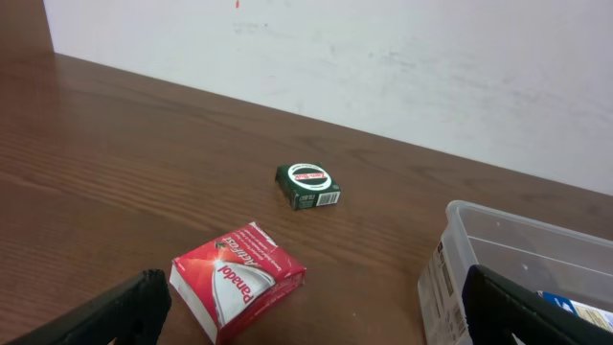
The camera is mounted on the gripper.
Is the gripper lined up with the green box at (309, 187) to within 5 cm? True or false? false
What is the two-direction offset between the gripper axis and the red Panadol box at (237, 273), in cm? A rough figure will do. 5 cm to the left, 10 cm down
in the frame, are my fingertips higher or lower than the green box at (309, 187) lower
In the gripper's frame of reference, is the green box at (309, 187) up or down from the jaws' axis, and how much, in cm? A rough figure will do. 11 cm down
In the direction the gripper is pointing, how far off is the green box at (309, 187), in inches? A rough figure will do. 10 in
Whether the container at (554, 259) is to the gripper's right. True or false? true
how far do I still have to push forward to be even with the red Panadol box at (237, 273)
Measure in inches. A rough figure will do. 4 in
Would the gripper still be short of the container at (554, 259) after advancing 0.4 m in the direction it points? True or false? false
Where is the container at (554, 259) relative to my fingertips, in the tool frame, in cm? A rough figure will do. 24 cm to the right, 13 cm down, 16 cm forward
